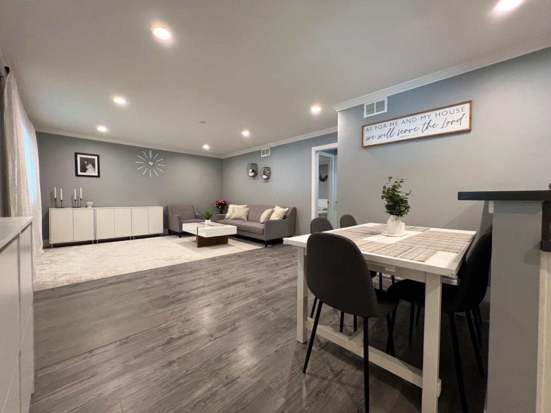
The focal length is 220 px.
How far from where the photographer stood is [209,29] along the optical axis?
1840 millimetres

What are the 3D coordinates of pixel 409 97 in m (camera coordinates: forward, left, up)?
(2.72, -1.66, 1.34)

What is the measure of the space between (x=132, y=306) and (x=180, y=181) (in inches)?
193

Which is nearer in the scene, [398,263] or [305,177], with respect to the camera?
[398,263]

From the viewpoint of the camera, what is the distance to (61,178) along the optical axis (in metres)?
4.82

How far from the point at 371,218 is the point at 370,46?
2014mm

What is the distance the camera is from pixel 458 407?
1.15 m

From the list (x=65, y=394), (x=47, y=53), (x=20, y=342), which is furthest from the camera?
(x=47, y=53)

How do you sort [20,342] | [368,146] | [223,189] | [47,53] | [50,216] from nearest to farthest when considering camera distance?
[20,342] → [47,53] → [368,146] → [50,216] → [223,189]

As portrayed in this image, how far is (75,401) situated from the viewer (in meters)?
1.16

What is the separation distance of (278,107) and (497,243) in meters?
3.23

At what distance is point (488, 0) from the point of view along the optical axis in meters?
1.55

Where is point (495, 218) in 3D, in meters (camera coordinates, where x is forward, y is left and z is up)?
(0.79, -0.79, -0.04)

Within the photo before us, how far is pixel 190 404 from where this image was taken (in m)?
1.15

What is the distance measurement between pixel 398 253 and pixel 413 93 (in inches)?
96.1

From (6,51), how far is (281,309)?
357 cm

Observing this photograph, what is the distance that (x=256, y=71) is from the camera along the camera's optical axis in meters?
2.45

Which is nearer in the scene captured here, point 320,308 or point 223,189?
point 320,308

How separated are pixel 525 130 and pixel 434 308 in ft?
7.36

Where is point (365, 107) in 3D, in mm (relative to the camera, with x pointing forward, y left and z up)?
(3080, -1256, 1392)

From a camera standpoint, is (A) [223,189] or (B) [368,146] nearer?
(B) [368,146]

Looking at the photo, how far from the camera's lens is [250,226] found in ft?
16.5

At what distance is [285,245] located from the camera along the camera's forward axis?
4.80 m
